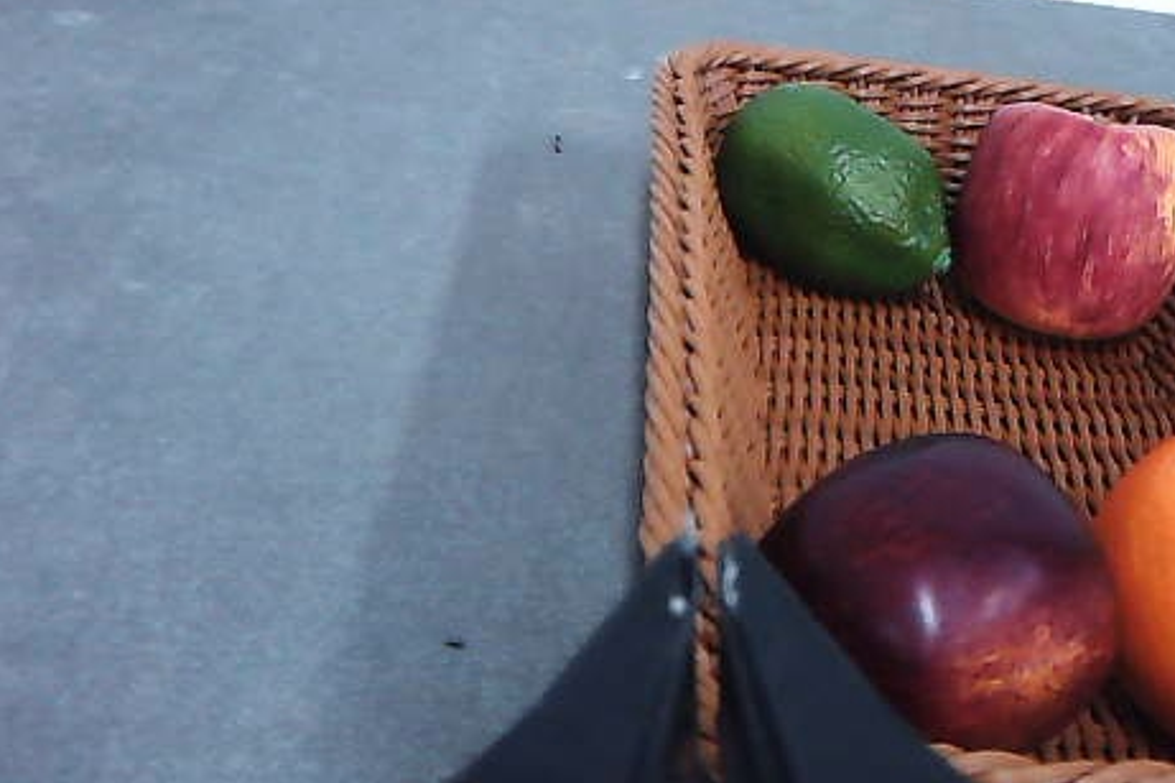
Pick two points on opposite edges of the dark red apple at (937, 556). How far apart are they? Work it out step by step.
True size ≈ 5.9 cm
Endpoints: (849, 463), (1080, 707)
Size in pixels = √((1080 − 849)² + (707 − 463)²) = 336 px
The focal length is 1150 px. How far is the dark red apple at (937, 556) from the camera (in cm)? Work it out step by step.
Distance from the camera = focal length × true size ÷ size in pixels = 1150 × 5.9 ÷ 336 = 20.2 cm
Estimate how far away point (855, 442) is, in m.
0.318
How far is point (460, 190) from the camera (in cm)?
42.4
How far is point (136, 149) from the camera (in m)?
0.414
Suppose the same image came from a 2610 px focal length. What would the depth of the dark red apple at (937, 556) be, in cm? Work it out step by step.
Distance from the camera = focal length × true size ÷ size in pixels = 2610 × 5.9 ÷ 336 = 45.8 cm
